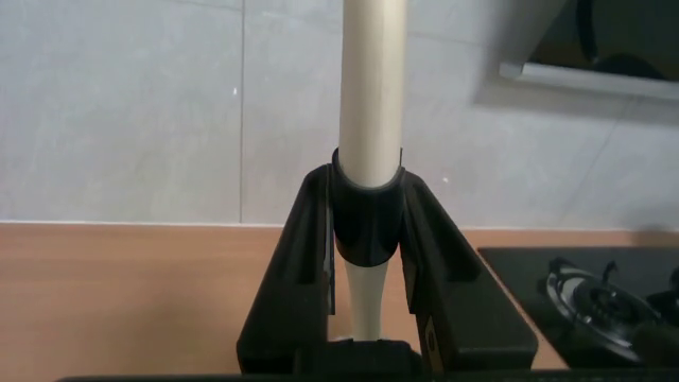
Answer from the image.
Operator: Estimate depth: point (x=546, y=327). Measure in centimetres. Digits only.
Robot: 60.9
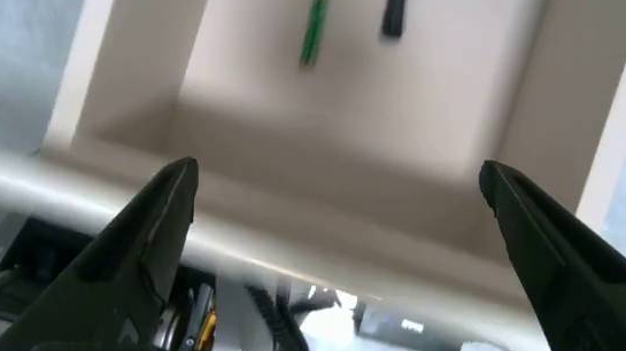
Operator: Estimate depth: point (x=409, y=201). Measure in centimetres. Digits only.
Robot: 40.2
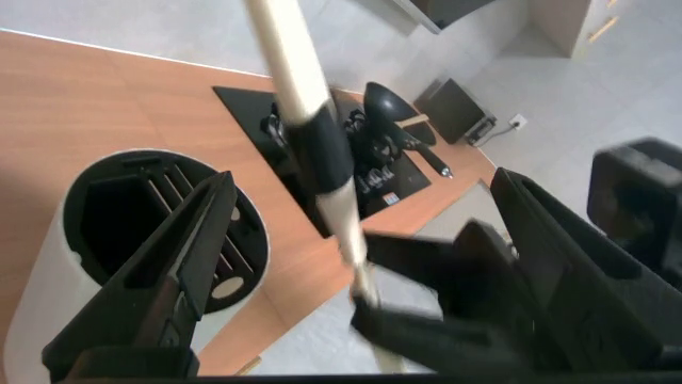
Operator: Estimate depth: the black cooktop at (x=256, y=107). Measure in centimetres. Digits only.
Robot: 83.3
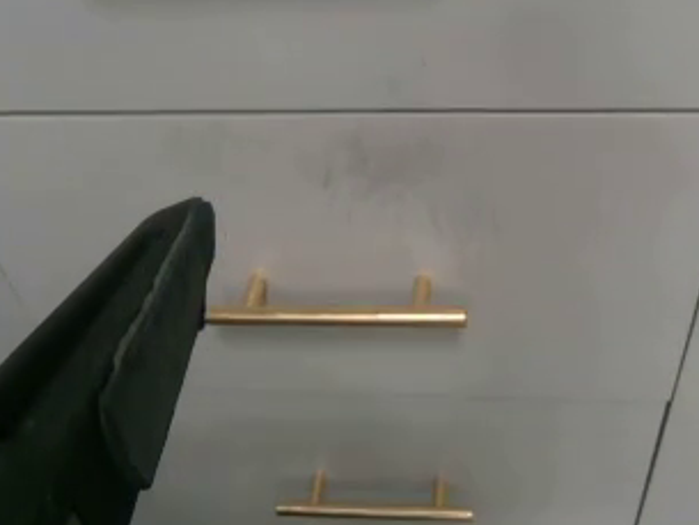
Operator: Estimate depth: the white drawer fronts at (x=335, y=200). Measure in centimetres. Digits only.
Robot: 37.2
